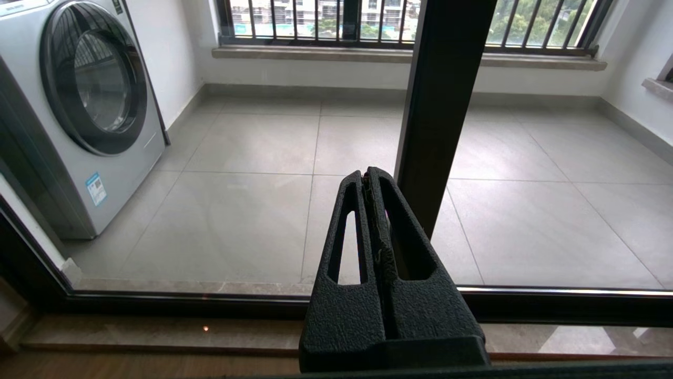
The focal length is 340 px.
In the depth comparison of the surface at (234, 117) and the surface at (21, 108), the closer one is the surface at (21, 108).
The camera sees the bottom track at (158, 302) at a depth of 0.92 metres.
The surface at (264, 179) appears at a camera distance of 1.39 metres.
